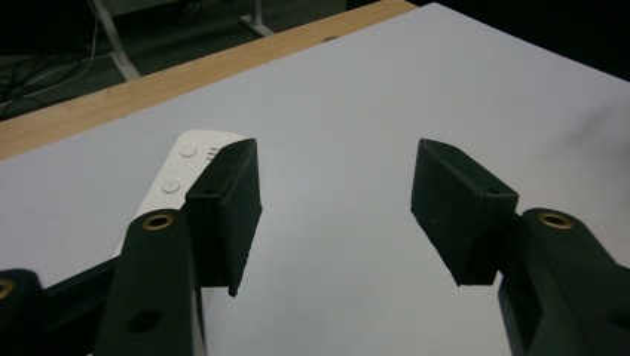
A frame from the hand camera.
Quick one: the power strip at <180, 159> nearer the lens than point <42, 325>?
no

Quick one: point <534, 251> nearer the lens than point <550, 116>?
yes

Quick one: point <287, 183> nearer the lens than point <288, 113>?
yes

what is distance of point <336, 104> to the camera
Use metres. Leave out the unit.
0.409

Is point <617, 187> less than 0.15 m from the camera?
no

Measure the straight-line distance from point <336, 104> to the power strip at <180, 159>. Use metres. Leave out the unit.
0.204

